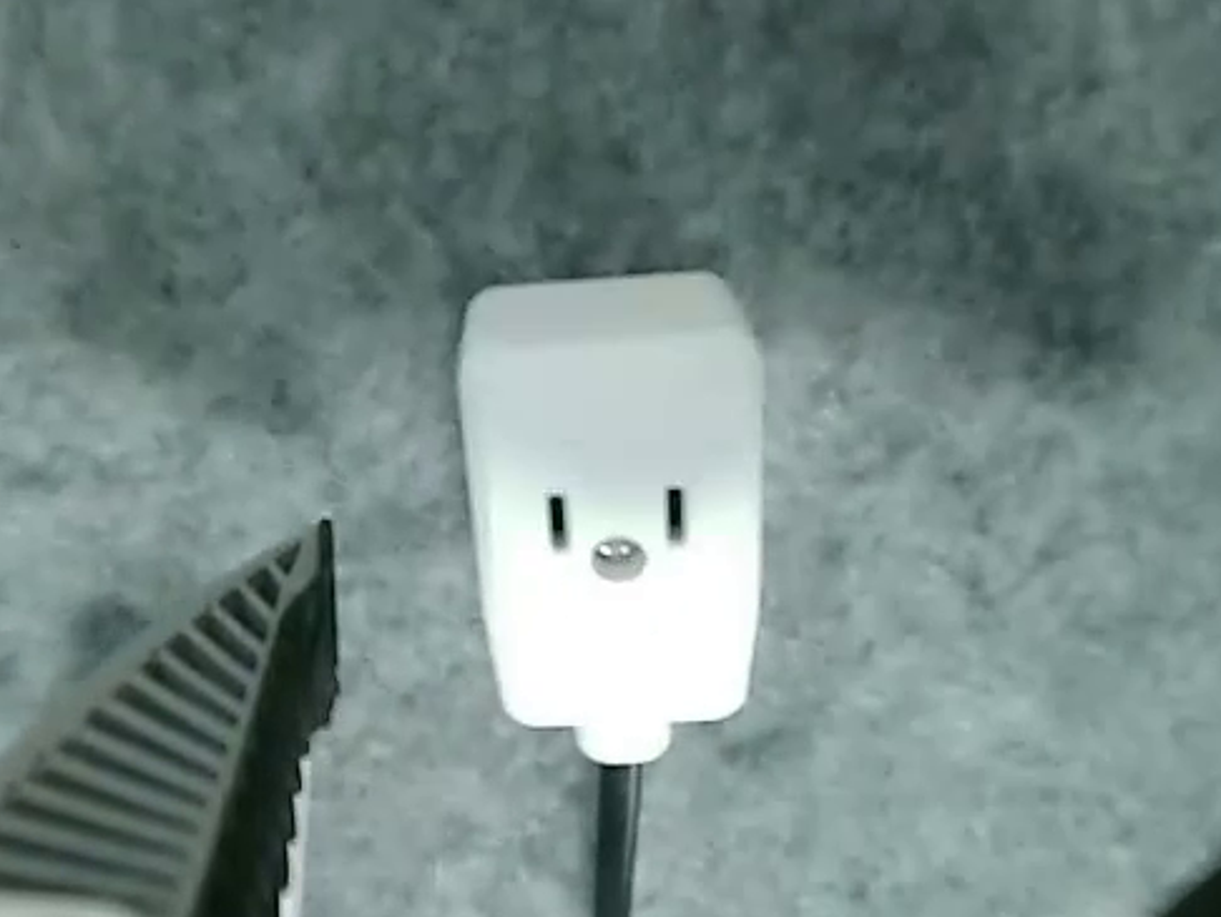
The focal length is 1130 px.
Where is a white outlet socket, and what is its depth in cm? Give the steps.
Location: (611, 496)
Endpoints: (473, 531), (759, 510)
Size in the image = √((759 − 473)² + (531 − 510)²) = 287 px
Actual size ≈ 3.0 cm
Depth = focal length × actual size ÷ size in the image = 1130 × 3.0 ÷ 287 = 11.8 cm
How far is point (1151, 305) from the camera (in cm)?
13.0
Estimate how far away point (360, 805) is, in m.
0.163
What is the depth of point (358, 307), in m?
0.137
